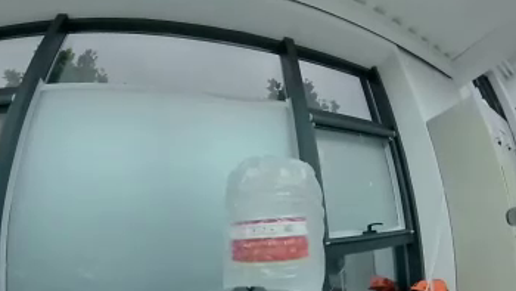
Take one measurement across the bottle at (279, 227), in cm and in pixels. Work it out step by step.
Actual span ≈ 24.9 cm
Endpoints: (227, 226), (322, 228)
Apparent span = √((322 - 227)² + (228 - 226)²) = 95 px
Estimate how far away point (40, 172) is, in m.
0.907
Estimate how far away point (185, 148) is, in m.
1.159
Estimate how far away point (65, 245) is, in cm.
86.7
